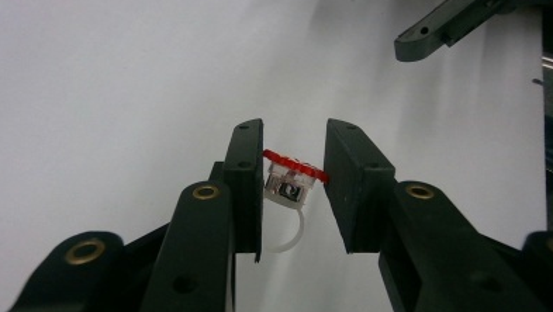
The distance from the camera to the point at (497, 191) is 161 millimetres.
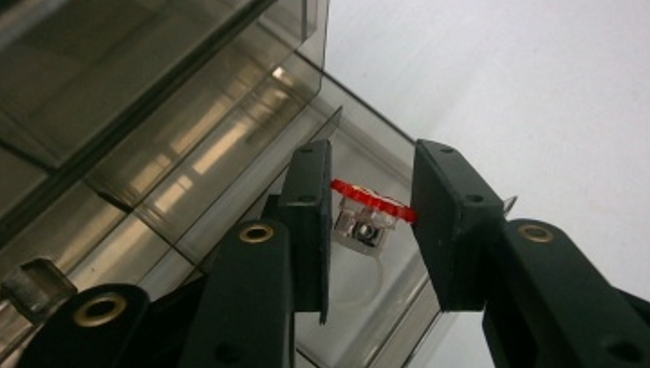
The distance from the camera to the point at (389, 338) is 138 millimetres.
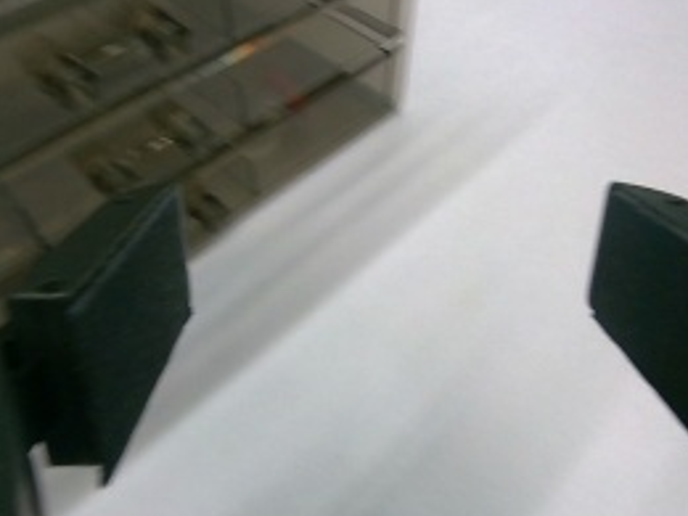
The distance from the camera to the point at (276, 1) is 166 millimetres.
